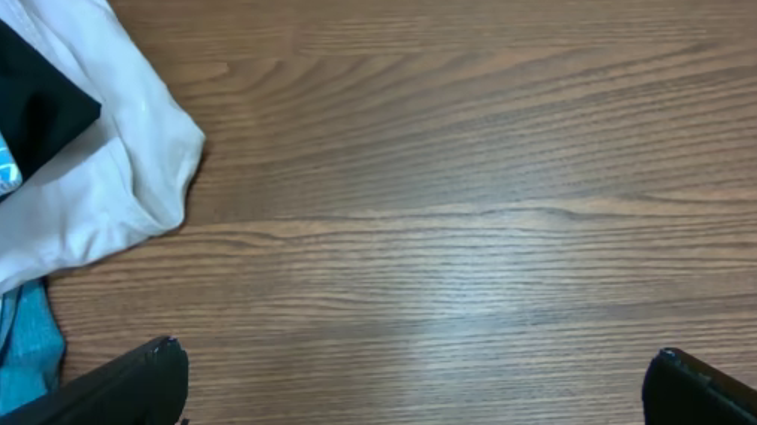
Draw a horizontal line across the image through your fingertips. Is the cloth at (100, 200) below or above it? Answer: above
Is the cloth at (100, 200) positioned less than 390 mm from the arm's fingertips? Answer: yes
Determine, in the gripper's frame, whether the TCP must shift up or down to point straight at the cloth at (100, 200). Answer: down
